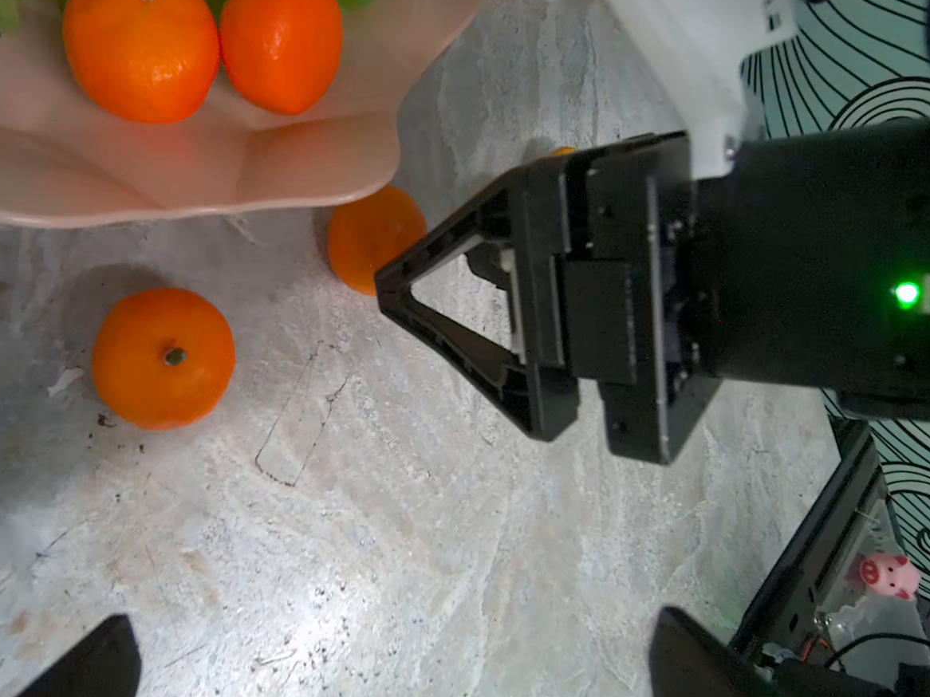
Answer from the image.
- Would a rule saying the gripper must be to the left of the tangerine @ <161, 363>, in the camera's view, be satisfied?
- No.
- To close the horizontal gap between the tangerine @ <161, 363> and the gripper by moving only the tangerine @ <161, 363>, should it be shifted right or left?
- Right.
